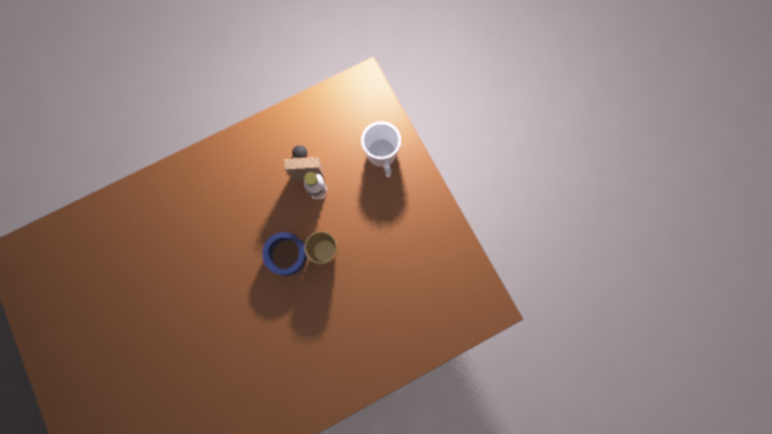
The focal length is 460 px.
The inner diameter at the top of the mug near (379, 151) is 0.09 m.
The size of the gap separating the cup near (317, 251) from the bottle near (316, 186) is 0.10 m.
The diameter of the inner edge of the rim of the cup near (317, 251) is 0.07 m.
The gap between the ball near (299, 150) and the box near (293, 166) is 0.02 m.
